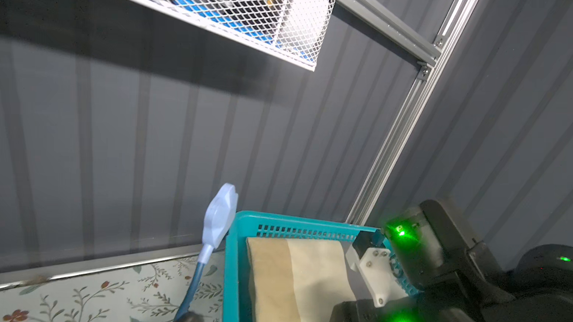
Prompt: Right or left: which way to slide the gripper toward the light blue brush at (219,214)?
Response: That's left.

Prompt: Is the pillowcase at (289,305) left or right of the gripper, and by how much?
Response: About 3.8cm left.

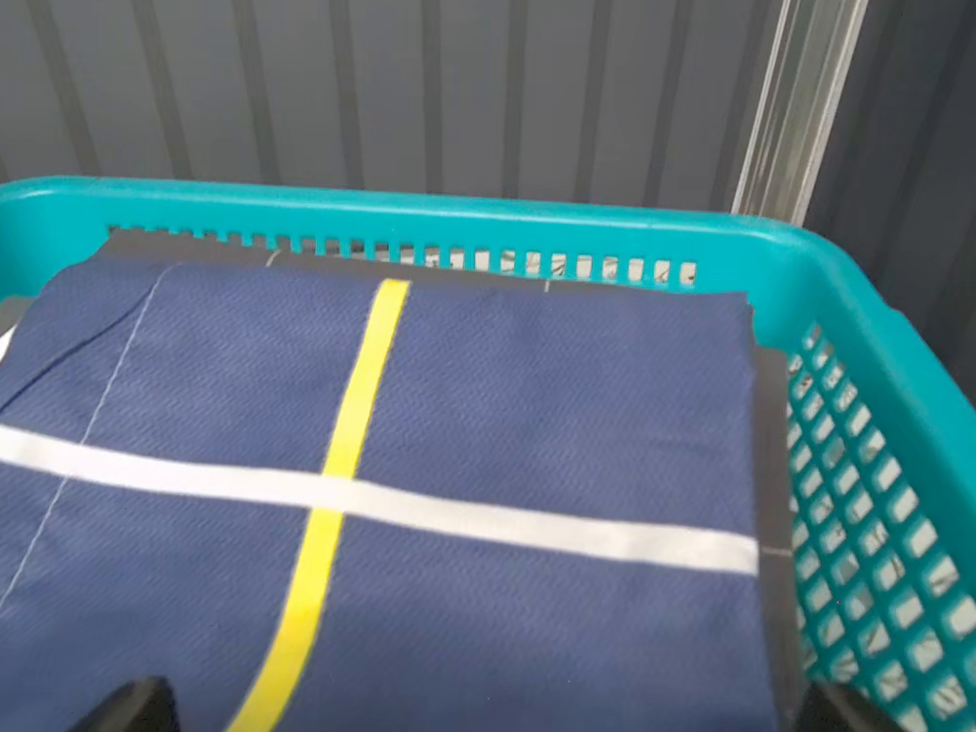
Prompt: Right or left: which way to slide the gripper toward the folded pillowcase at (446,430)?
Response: That's left.

